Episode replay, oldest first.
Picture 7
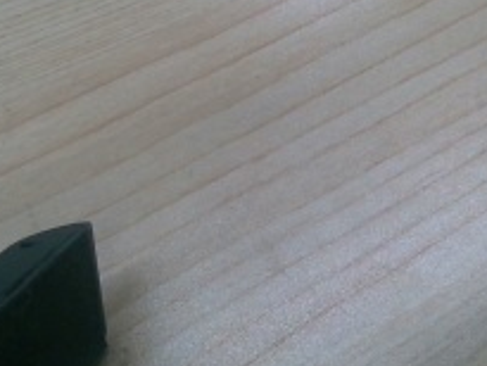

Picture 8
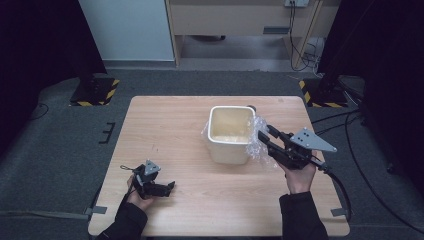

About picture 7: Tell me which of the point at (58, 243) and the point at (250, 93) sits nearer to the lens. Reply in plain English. The point at (58, 243) is the nearer one.
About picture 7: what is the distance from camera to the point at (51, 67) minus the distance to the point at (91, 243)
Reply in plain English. The point at (51, 67) sits 2.2 inches further back.
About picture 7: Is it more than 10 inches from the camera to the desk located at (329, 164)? No
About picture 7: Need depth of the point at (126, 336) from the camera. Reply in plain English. Estimated at 4.2 inches.
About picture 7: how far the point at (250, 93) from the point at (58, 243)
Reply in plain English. About 2.7 inches apart.
